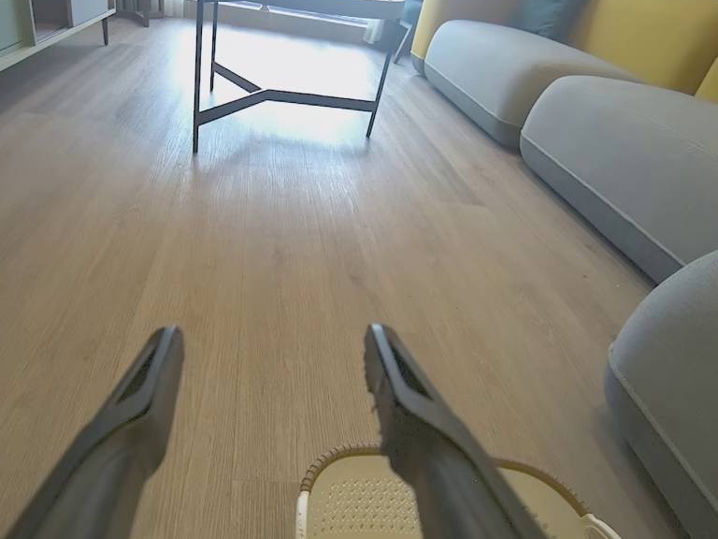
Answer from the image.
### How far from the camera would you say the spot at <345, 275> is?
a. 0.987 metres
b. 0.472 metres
a. 0.987 metres

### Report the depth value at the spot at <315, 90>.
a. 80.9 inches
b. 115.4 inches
a. 80.9 inches

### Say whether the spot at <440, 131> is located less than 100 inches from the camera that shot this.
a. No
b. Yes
b. Yes

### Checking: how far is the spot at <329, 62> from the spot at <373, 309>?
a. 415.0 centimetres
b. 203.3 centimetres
b. 203.3 centimetres

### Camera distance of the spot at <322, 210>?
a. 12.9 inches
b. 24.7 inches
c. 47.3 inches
c. 47.3 inches

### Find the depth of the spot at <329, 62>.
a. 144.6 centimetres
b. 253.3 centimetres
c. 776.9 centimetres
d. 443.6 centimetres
b. 253.3 centimetres

